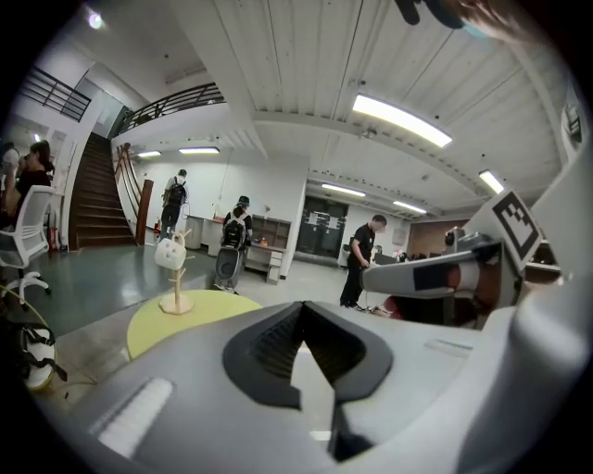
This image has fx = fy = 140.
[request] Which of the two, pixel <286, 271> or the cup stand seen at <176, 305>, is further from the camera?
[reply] pixel <286, 271>
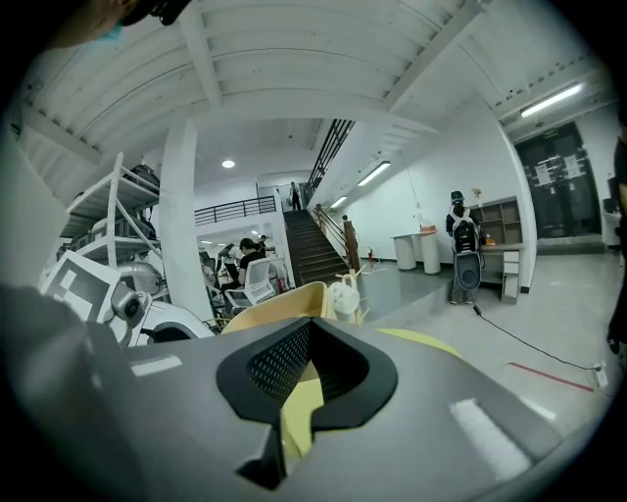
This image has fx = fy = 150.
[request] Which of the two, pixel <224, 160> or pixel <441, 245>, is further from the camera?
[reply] pixel <224, 160>
